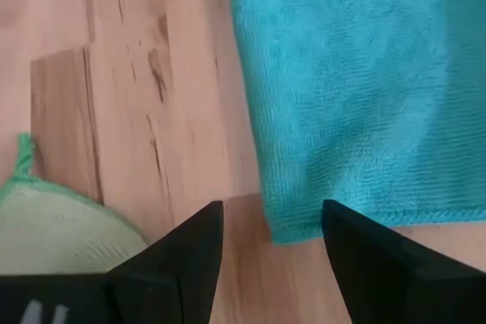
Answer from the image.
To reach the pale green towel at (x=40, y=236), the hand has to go left.
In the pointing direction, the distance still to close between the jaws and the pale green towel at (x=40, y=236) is 1.2 in.
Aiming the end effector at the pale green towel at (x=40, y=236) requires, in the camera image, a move down.
